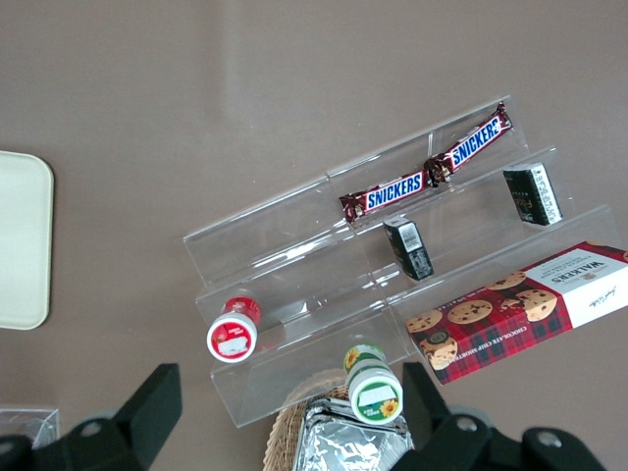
In the real scene, the spot at pixel (316,298) and the spot at pixel (177,99) are separated by 35.2 cm, point to point.
In the real scene, the spot at pixel (389,187) and the spot at pixel (387,268) are separated by 14.9 cm, point to point.
In the real scene, the spot at pixel (144,211) and the spot at pixel (158,289) are separated by 11.8 cm, point to point.
The spot at pixel (389,187) sits 50.2 cm from the camera.
